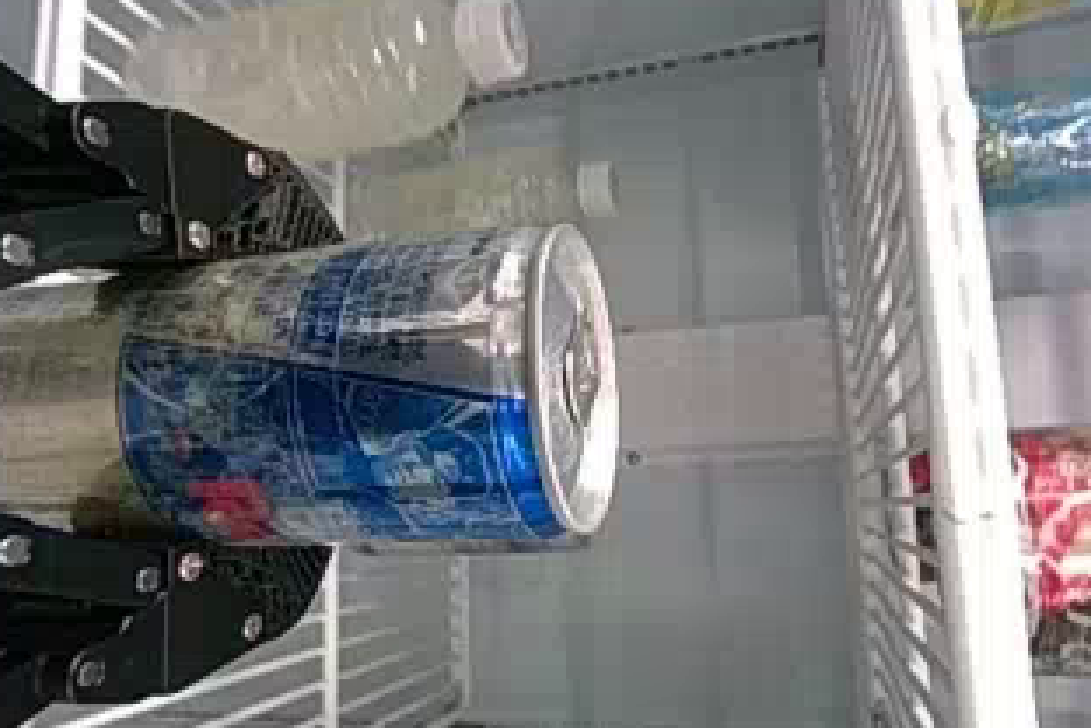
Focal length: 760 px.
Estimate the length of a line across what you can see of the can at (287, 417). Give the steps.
Actual span ≈ 4.8 cm
Opposite edges: (278, 255), (294, 542)
Span in the image = √((294 - 278)² + (542 - 255)²) = 287 px
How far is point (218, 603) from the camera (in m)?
0.13
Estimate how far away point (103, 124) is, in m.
0.11
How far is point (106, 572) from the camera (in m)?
0.11
